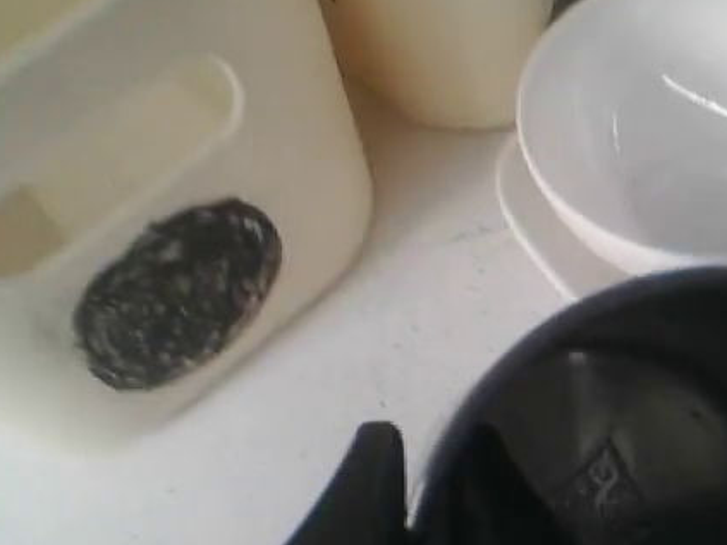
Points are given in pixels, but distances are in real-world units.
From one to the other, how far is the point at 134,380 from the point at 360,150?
0.359ft

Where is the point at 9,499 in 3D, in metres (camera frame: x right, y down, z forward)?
(-0.121, 0.078, 0.303)

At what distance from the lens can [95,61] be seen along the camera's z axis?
0.192 m

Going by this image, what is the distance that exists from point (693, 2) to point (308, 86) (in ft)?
0.420

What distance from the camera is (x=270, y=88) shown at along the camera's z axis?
235 millimetres

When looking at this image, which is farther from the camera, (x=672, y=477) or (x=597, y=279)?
(x=597, y=279)

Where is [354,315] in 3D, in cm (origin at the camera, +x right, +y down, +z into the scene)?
(-0.3, 1.5, 30.5)

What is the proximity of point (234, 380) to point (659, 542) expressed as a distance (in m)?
0.189

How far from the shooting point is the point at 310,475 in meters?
0.276

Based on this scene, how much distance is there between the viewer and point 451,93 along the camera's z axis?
310 millimetres

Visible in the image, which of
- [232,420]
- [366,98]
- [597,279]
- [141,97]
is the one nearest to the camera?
[141,97]

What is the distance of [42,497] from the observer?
0.983 ft

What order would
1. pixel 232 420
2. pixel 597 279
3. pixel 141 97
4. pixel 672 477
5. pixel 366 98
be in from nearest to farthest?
pixel 672 477 < pixel 141 97 < pixel 597 279 < pixel 232 420 < pixel 366 98

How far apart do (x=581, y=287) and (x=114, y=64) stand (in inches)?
6.06

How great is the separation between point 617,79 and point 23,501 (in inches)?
9.85

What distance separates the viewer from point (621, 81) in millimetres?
290

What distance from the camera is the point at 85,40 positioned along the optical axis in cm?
18.8

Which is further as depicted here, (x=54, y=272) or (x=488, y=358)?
(x=488, y=358)

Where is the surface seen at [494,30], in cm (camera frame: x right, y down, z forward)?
(4.4, -8.2, 28.2)

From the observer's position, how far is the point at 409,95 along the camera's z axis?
0.321 m

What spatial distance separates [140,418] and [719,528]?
19.8 centimetres

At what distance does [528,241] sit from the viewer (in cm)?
27.5

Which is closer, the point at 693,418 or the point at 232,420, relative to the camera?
the point at 693,418
